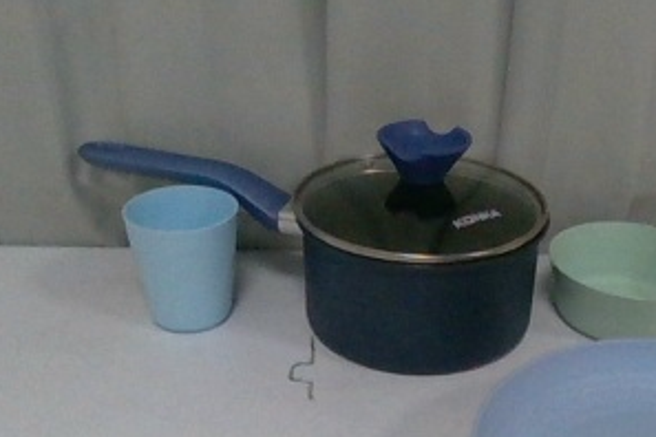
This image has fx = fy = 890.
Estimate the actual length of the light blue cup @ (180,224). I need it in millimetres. 102 millimetres
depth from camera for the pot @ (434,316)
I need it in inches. 21.5 inches
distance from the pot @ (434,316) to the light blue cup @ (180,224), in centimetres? 19.8 centimetres
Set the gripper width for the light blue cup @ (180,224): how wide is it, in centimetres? 6.3 centimetres
